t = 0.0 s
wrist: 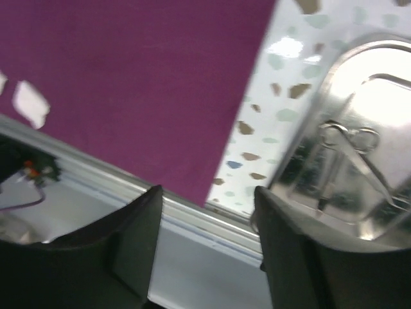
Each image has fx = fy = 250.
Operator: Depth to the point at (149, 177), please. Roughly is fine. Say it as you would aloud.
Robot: thirty-nine centimetres
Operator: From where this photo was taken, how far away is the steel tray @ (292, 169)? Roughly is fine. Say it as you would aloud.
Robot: twenty-eight centimetres
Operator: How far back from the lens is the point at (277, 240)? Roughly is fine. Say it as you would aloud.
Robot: nine centimetres
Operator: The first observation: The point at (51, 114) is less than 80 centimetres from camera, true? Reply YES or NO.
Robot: YES
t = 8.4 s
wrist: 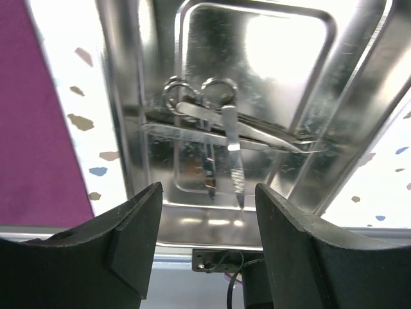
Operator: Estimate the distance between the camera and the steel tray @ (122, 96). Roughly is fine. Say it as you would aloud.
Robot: fourteen centimetres
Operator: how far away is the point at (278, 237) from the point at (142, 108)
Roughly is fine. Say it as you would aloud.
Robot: fourteen centimetres
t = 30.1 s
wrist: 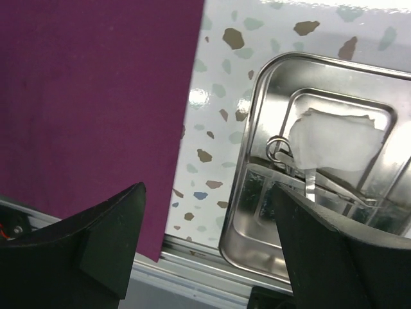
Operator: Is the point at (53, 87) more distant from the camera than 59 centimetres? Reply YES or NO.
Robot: NO
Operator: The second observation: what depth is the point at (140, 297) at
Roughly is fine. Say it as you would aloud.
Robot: ten centimetres
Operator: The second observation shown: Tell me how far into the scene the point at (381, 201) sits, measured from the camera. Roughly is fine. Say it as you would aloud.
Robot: twenty-seven centimetres
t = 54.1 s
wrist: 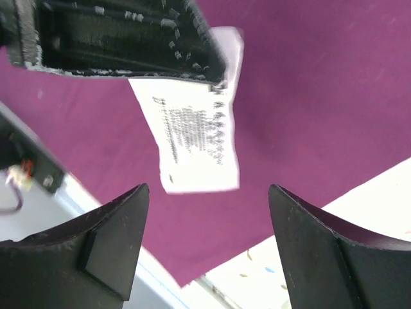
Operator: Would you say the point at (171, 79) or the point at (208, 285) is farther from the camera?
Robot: the point at (208, 285)
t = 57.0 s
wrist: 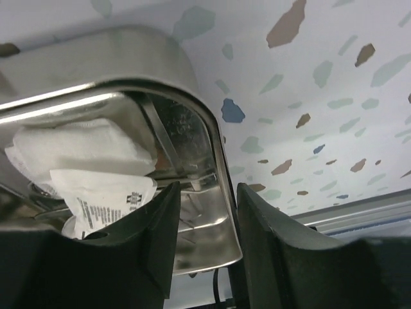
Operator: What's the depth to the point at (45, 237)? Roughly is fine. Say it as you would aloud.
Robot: three centimetres
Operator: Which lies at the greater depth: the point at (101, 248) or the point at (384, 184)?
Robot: the point at (384, 184)
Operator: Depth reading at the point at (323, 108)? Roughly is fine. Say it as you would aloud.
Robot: sixteen centimetres
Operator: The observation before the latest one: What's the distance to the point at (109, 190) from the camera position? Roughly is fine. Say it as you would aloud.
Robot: thirty-nine centimetres
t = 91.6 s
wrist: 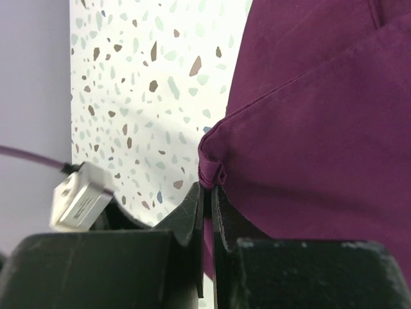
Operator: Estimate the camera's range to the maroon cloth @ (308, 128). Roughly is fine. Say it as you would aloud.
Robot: twenty centimetres
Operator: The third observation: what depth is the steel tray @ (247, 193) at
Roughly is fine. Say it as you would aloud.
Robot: thirty centimetres
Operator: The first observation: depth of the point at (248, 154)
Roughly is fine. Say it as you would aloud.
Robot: twenty-nine centimetres
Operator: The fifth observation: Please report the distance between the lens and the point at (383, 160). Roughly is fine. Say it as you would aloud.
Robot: twenty-two centimetres
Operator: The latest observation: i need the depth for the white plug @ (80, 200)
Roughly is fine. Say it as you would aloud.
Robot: nineteen centimetres
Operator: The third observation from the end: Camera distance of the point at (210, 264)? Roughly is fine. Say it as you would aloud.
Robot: thirty-six centimetres
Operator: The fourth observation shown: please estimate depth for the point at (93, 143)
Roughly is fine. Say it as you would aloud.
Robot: thirty-six centimetres
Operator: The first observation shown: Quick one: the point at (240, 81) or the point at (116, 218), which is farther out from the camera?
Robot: the point at (240, 81)
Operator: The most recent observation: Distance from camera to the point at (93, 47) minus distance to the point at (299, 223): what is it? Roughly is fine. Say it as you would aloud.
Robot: nineteen centimetres
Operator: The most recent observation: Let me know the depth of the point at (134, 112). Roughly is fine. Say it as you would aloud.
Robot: thirty-nine centimetres
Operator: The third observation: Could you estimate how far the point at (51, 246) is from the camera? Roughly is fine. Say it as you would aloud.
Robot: six centimetres
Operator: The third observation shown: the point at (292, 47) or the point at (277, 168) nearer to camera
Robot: the point at (292, 47)
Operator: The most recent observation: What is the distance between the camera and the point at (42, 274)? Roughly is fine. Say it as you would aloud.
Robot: three centimetres
